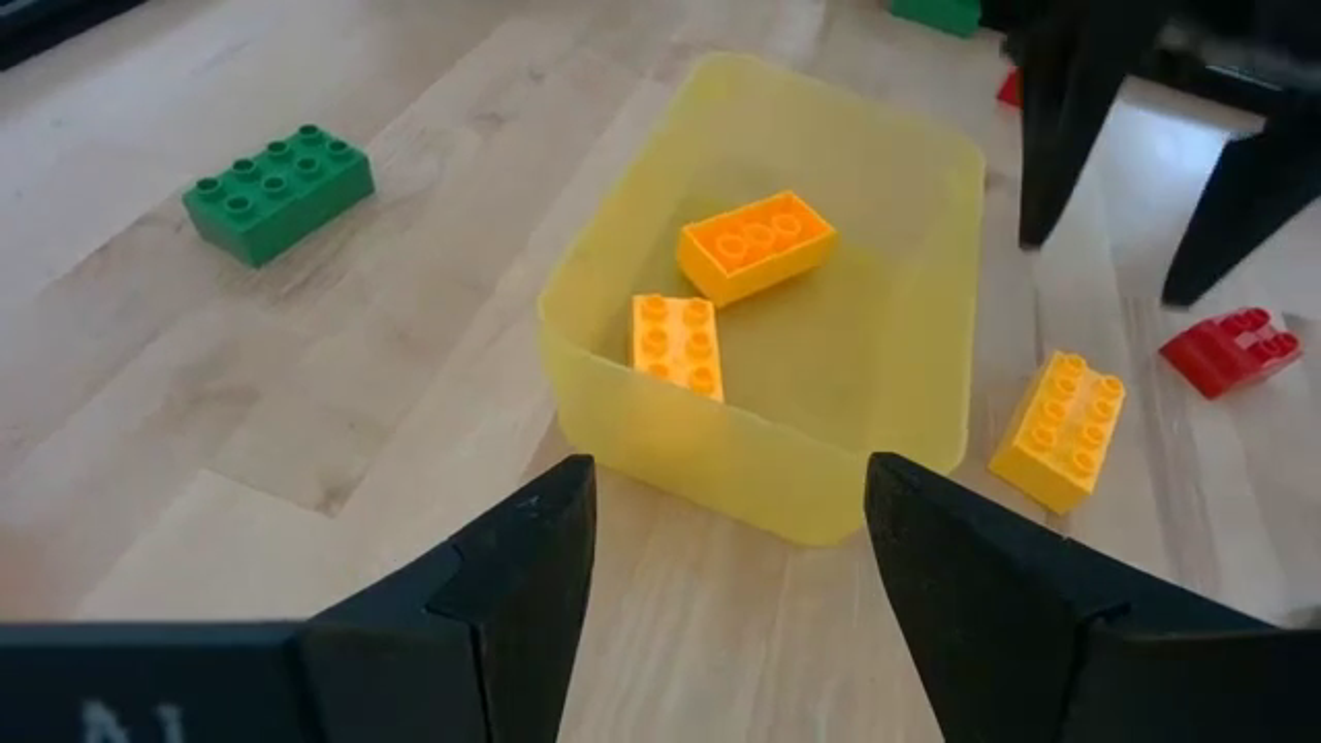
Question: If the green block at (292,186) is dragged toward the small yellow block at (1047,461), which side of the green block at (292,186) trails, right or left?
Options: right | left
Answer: left

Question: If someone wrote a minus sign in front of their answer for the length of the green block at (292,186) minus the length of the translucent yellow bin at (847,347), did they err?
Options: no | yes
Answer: no

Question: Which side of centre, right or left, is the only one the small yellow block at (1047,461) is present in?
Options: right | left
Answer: right

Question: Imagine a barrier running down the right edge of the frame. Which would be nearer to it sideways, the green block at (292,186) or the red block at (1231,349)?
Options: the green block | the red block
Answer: the red block

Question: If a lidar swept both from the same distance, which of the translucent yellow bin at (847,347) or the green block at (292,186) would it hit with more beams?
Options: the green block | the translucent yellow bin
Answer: the translucent yellow bin

